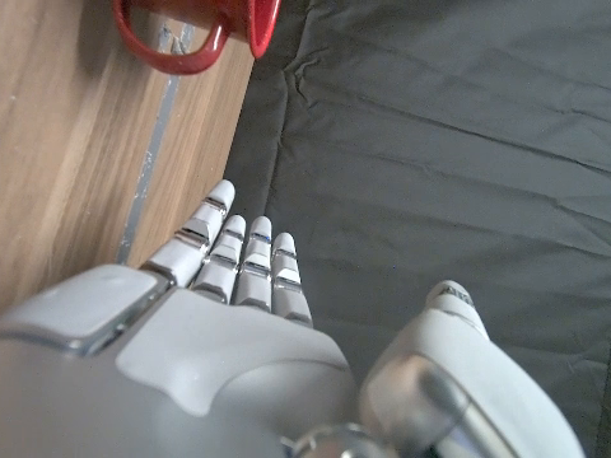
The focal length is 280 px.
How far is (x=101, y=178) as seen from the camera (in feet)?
0.565

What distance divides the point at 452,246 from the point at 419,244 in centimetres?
6.9

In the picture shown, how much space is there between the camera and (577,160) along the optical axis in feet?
2.052

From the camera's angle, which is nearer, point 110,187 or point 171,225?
point 110,187

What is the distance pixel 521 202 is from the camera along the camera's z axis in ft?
1.964

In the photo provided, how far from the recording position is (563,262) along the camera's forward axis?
606 millimetres

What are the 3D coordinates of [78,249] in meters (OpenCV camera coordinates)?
(-0.139, 0.012, 0.165)

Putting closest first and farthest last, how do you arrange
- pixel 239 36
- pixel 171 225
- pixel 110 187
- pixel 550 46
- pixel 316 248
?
1. pixel 239 36
2. pixel 110 187
3. pixel 171 225
4. pixel 316 248
5. pixel 550 46

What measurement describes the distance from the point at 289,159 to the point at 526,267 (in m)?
0.515

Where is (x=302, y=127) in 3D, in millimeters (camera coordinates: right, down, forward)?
(-8, -174, 535)

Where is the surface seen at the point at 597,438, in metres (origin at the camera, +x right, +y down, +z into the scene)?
(0.591, 0.394, 0.594)

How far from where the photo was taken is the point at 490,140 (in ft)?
1.958

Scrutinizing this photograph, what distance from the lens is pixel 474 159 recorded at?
58.8 centimetres

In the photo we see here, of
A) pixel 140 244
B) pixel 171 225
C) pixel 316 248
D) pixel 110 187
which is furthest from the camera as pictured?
pixel 316 248

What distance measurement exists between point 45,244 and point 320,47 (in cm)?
54.9

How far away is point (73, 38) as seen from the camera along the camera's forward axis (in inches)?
5.15

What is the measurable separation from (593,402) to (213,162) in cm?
85.8

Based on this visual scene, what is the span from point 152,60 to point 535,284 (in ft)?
2.386

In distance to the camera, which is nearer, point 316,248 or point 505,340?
point 316,248

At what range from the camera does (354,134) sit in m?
0.550

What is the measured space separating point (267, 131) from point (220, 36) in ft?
1.284

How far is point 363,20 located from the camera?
57.0 centimetres
